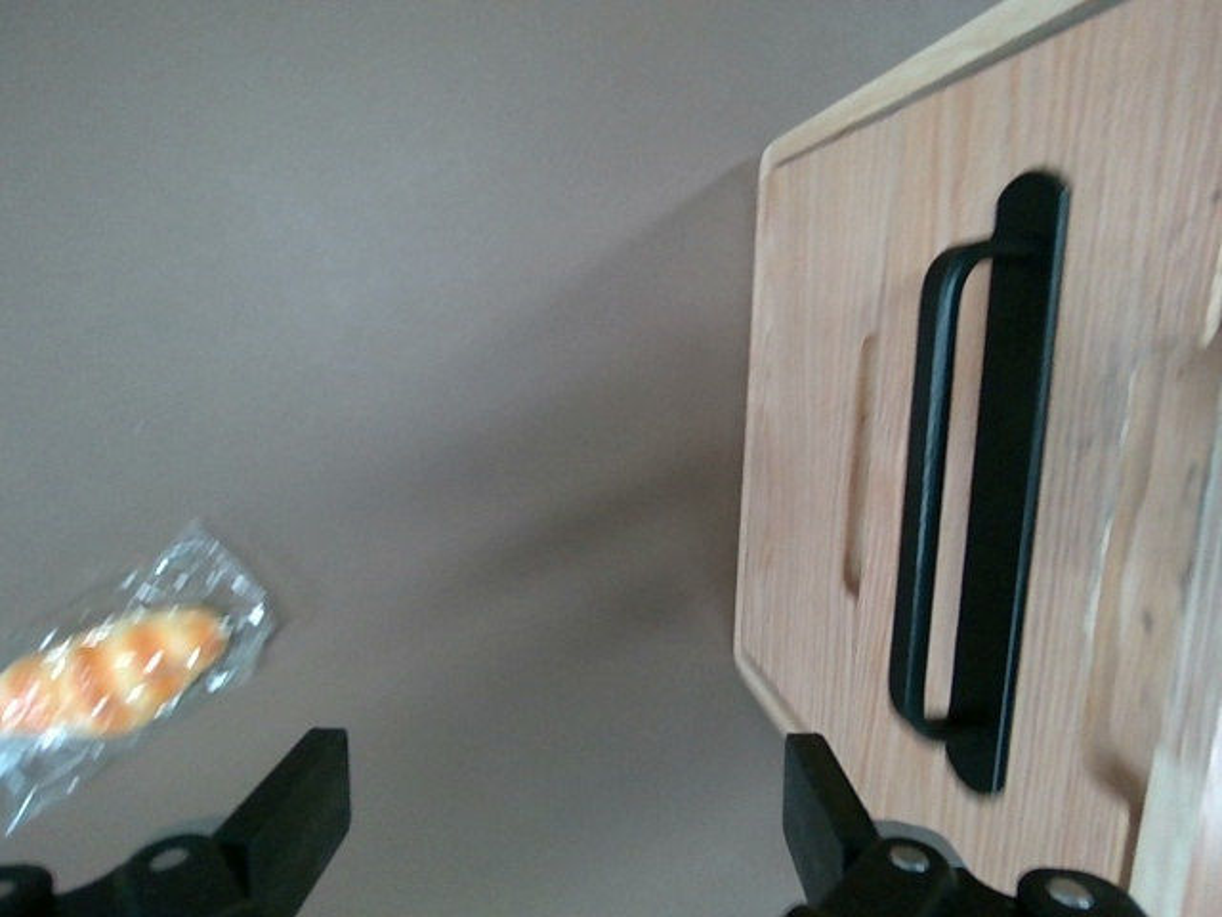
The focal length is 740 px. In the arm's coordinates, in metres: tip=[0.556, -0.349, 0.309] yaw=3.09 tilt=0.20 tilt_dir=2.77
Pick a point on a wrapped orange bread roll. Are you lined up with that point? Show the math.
Wrapped orange bread roll: at (115, 669)
Going straight down, the gripper lands at: (500, 446)
Error right in the picture ≈ -0.213 m
Error up in the picture ≈ -0.104 m
Picture right, in the arm's axes = (cos(yaw), sin(yaw)) = (cos(3.09), sin(3.09)) = (-0.999, 0.052)
Picture up, in the arm's axes = (-sin(yaw), cos(yaw)) = (-0.052, -0.999)
Move = error right × picture right + error up × picture up = -0.213 × (-0.999, 0.052) + (-0.104) × (-0.052, -0.999) = (0.218, 0.093) m
Target = tip + move = (0.556, -0.349) + (0.218, 0.093) = (0.774, -0.256) m
Length of the move = √(0.218² + 0.093²) = 0.237 m
Lined up (within 0.02 m)? 0.237 ≥ 0.02, so no
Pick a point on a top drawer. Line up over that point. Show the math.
Top drawer: at (823, 383)
Going straight down, the gripper lands at: (500, 446)
Error right in the picture ≈ 0.157 m
Error up in the picture ≈ 0.044 m
Picture right, in the arm's axes = (cos(yaw), sin(yaw)) = (cos(3.09), sin(3.09)) = (-0.999, 0.052)
Picture up, in the arm's axes = (-sin(yaw), cos(yaw)) = (-0.052, -0.999)
Move = error right × picture right + error up × picture up = 0.157 × (-0.999, 0.052) + 0.044 × (-0.052, -0.999) = (-0.159, -0.036) m
Target = tip + move = (0.556, -0.349) + (-0.159, -0.036) = (0.397, -0.385) m
Length of the move = √((-0.159)² + (-0.036)²) = 0.163 m
Lined up to begin with (within 0.02 m)? 0.163 ≥ 0.02, so no
